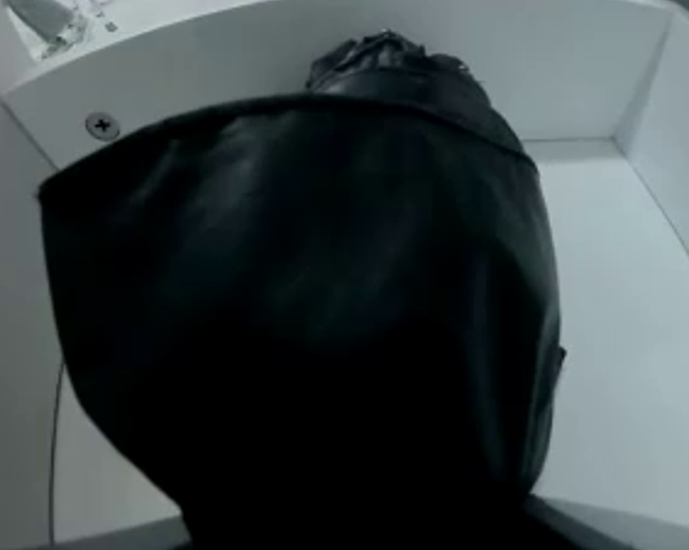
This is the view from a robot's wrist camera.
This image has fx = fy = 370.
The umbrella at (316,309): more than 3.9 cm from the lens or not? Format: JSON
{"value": true}
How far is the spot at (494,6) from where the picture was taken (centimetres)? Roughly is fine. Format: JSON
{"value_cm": 12}
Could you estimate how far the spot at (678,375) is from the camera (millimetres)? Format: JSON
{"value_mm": 102}
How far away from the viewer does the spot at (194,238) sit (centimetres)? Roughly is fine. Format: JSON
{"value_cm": 8}
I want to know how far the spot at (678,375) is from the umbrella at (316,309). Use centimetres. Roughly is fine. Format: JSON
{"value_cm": 13}
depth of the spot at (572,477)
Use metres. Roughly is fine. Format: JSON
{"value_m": 0.09}
